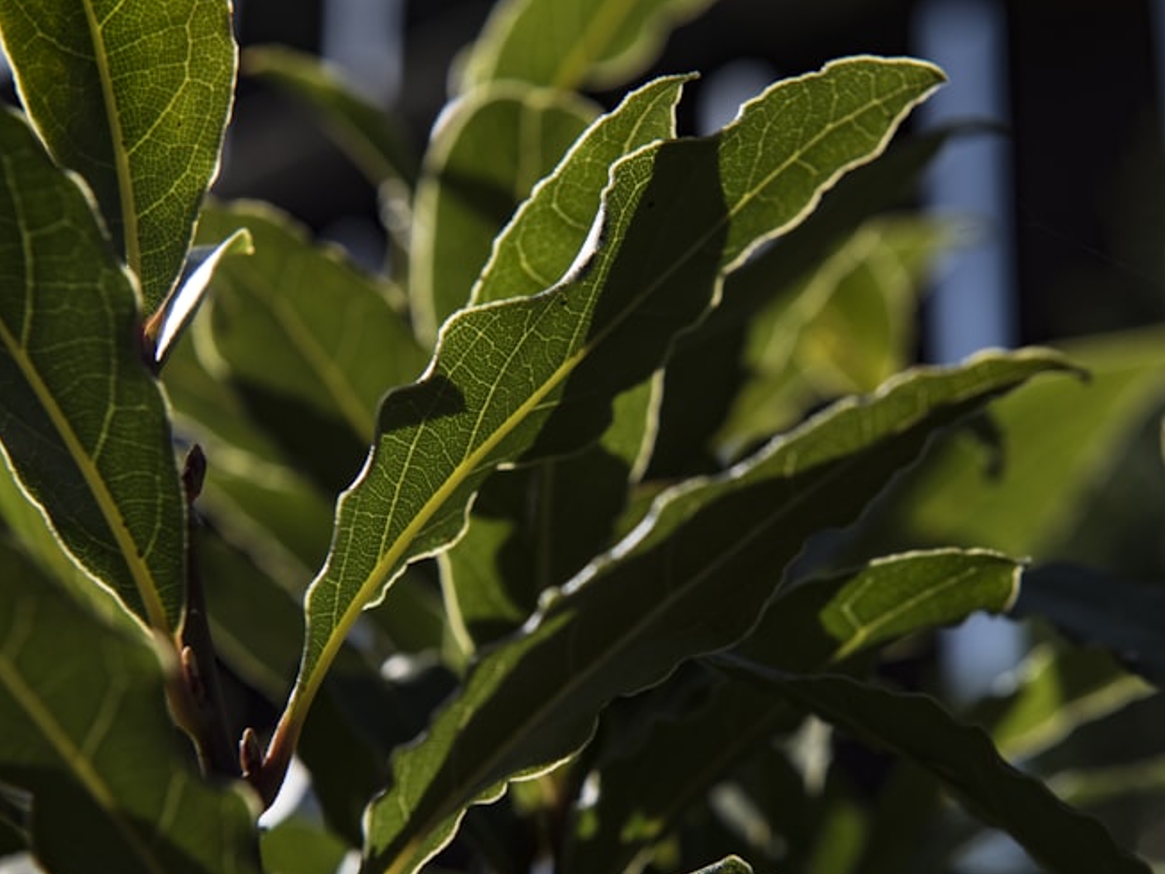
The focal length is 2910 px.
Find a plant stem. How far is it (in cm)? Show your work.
Pixel: (200, 643)
Edge pixels: (186, 453), (214, 771)
Apparent span = √((214 − 186)² + (771 − 453)²) = 319 px
Real span ≈ 3.0 cm
Depth = focal length × real span / apparent span = 2910 × 3.0 / 319 = 27.4 cm
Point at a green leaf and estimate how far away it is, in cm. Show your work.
Pixel: (589, 330)
Edge pixels: (268, 758), (867, 57)
Apparent span = √((867 − 268)² + (758 − 57)²) = 922 px
Real span ≈ 8.4 cm
Depth = focal length × real span / apparent span = 2910 × 8.4 / 922 = 26.5 cm
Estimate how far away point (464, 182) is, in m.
0.352
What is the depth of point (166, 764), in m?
0.246
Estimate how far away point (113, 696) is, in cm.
24.1
